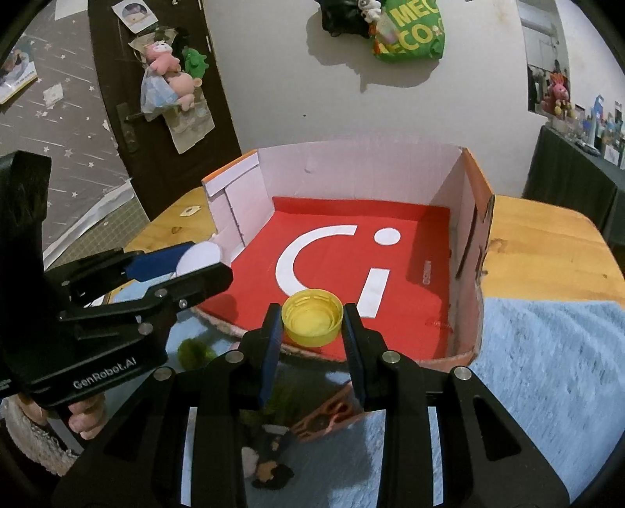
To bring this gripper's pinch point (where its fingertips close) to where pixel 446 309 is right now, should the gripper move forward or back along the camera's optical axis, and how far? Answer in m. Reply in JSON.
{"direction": "forward", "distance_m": 0.057}

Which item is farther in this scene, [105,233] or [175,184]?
[175,184]

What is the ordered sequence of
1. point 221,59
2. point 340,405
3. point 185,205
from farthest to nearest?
point 221,59 → point 185,205 → point 340,405

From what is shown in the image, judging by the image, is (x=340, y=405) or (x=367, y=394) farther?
(x=340, y=405)

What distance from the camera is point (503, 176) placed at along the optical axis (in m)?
0.941

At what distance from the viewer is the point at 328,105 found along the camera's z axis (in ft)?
3.713

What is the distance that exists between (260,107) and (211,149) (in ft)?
1.320

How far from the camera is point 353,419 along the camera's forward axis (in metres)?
0.133

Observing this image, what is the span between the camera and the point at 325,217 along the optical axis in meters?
0.342

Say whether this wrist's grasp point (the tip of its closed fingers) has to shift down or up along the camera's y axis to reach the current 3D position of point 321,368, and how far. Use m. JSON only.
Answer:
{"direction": "down", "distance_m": 0.060}

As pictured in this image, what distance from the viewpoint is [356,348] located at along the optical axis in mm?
86

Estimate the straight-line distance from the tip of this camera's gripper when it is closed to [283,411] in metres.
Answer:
0.080

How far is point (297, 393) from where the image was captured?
16.4cm

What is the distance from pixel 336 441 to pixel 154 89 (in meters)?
1.322

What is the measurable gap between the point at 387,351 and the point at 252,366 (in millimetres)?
48

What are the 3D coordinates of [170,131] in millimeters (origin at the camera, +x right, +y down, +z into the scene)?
(-743, -622, 1008)

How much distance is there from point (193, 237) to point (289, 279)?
241 mm

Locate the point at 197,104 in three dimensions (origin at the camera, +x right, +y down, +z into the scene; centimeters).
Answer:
(-65.0, -82.8, 109.0)

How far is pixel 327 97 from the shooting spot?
1106 mm

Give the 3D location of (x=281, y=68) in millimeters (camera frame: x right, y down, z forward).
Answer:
(-162, -1009, 1063)

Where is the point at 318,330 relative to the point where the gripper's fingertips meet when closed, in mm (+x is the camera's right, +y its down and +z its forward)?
(3, 3, -17)

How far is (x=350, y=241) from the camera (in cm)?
29.4

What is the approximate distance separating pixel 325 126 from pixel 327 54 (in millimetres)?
424

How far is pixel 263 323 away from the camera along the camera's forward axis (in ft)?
0.331

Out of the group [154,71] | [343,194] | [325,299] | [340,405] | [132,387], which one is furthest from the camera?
[154,71]

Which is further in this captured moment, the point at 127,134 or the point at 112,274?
the point at 127,134

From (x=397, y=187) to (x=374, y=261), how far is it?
0.098m
